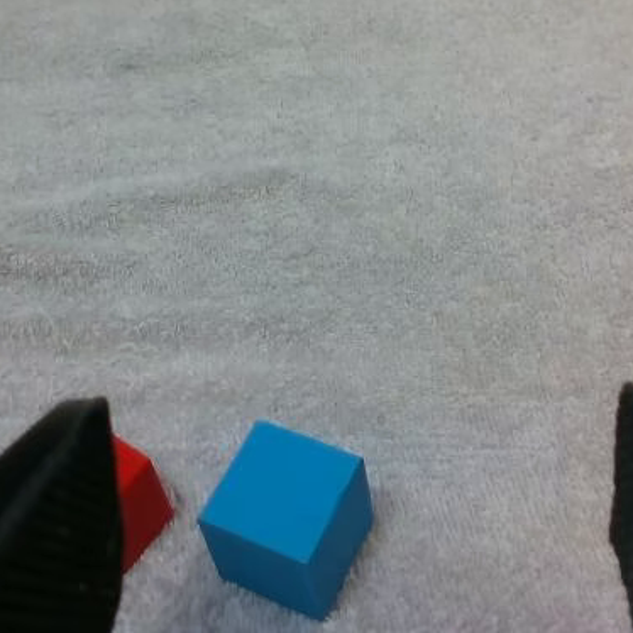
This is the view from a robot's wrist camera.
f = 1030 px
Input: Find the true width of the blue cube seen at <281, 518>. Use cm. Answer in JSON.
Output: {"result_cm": 5.1}
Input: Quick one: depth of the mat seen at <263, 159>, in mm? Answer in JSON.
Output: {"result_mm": 471}
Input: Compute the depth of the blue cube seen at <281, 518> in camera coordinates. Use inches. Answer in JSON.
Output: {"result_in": 12.2}
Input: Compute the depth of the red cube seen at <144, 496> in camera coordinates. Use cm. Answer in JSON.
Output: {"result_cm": 33.3}
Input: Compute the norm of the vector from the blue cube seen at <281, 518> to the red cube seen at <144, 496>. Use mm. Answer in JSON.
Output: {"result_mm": 51}
